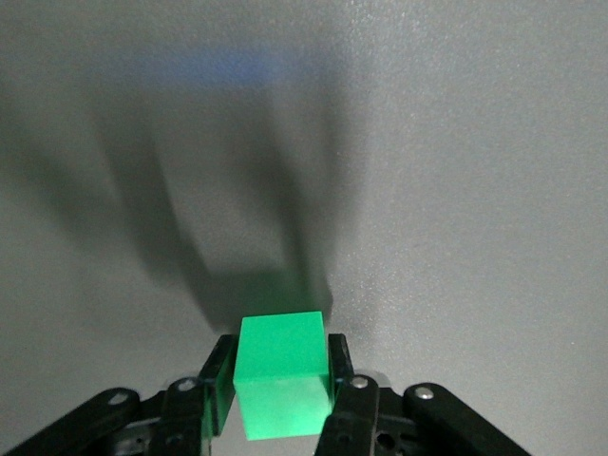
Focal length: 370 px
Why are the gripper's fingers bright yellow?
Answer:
They aren't yellow; they're black.
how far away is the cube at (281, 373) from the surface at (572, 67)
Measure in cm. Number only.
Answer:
14.1
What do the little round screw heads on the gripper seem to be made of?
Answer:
They look like they're made of shiny metal.
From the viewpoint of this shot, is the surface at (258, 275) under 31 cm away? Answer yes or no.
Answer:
yes
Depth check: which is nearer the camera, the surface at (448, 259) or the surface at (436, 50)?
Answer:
surface at (436, 50)
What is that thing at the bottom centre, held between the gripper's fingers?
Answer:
A green cube
